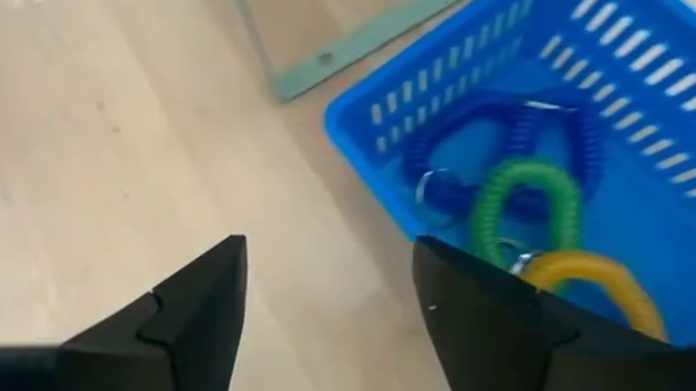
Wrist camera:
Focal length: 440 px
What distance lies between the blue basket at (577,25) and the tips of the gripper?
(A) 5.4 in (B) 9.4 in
(A)
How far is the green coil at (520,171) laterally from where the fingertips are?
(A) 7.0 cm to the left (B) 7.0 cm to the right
(B)
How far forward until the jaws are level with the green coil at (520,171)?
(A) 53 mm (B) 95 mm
(A)
